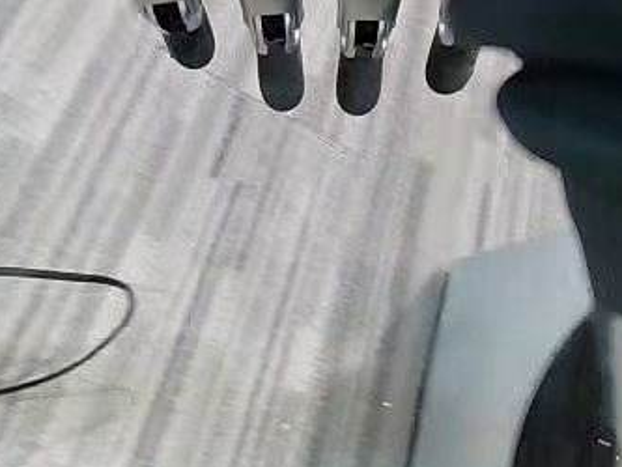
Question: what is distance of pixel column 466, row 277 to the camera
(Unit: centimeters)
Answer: ~75.5 cm

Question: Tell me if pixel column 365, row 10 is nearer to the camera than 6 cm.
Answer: no

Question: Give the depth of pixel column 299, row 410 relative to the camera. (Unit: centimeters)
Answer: ~65.2 cm

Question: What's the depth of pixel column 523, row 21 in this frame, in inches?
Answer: ~2.4 in

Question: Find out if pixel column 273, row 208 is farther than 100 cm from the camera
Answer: no

